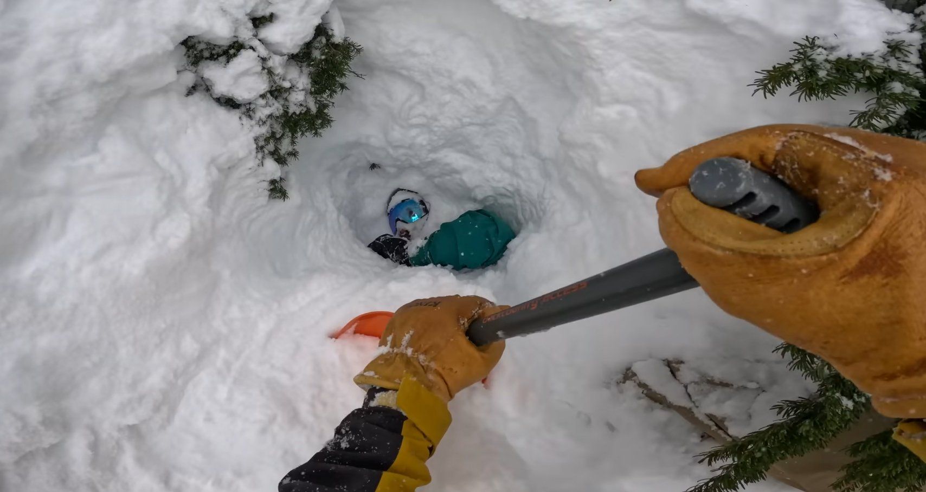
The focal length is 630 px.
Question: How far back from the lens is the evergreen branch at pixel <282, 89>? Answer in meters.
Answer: 1.47

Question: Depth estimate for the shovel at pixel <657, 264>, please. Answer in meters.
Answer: 0.80

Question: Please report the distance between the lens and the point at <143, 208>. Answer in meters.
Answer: 1.24

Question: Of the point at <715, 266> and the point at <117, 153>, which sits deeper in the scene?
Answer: point at <117, 153>

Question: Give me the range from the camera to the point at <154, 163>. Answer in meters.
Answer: 1.26

